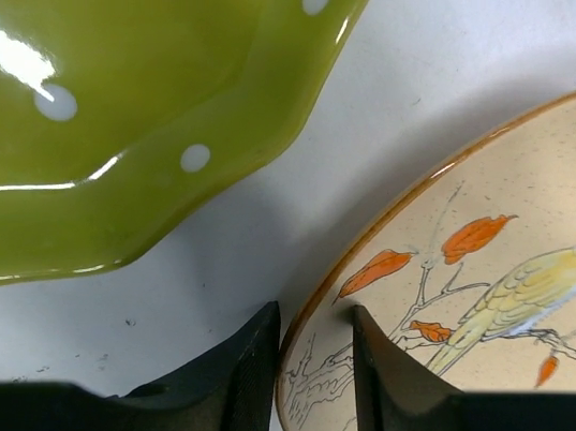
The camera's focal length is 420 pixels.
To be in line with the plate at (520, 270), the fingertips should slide 7.7 cm to the right.
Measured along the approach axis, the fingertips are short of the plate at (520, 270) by 1.7 cm.
